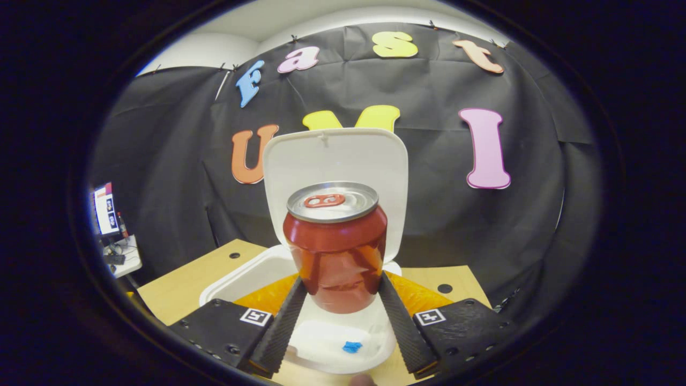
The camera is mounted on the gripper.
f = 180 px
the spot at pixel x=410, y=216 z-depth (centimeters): 52.1
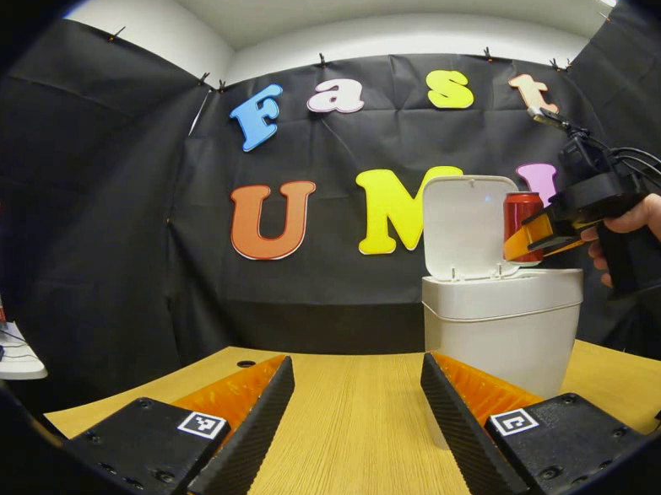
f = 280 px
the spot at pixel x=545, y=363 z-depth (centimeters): 21.6
